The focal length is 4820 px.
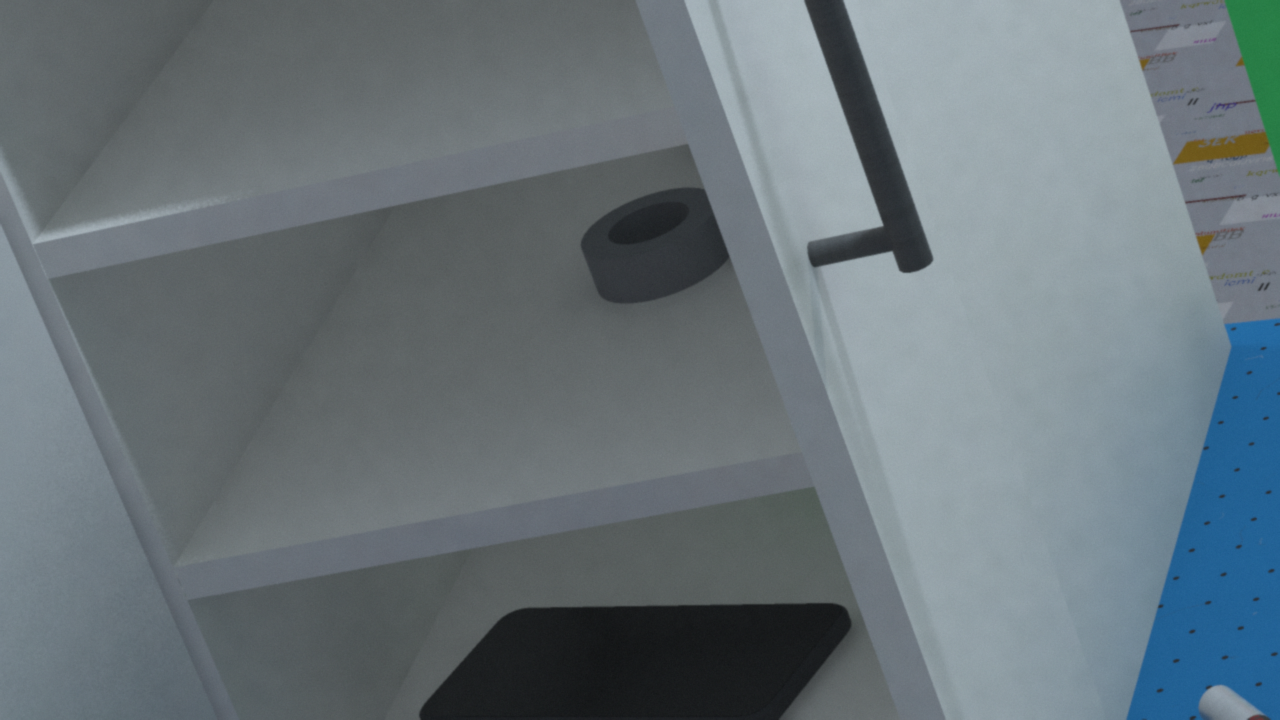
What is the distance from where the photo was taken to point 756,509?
6.243 feet

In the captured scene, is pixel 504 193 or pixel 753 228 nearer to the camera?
pixel 753 228

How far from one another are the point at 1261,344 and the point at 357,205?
0.45 m

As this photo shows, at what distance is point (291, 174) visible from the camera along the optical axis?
1.64 m

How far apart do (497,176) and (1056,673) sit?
0.25 meters

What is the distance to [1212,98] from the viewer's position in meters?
4.00

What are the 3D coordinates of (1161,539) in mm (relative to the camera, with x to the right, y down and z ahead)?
(192, 66, 1776)

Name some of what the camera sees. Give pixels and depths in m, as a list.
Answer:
- phone (642,663): 1.803 m

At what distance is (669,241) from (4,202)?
25.8 cm

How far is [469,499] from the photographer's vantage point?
1680 millimetres

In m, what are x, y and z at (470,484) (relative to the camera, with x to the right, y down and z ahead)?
(-0.059, 0.044, 1.691)

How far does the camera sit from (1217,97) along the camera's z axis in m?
3.99

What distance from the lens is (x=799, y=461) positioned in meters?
1.63

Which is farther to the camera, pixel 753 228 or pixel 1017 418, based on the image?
pixel 1017 418

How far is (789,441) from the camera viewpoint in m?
1.64

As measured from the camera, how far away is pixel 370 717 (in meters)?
1.84

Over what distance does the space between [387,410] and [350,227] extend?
0.499 ft
